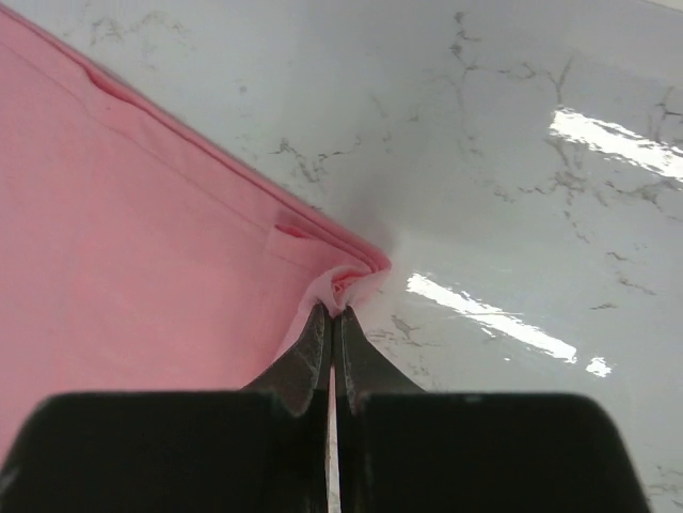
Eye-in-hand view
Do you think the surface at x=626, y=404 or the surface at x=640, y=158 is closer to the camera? The surface at x=640, y=158.
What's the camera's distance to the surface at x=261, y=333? 221 mm.
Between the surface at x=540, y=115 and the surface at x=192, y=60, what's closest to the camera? The surface at x=540, y=115.
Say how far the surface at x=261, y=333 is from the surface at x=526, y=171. 148 mm.
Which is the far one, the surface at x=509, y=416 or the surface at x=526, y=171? The surface at x=526, y=171.
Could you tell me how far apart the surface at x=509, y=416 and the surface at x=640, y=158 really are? 149 mm.
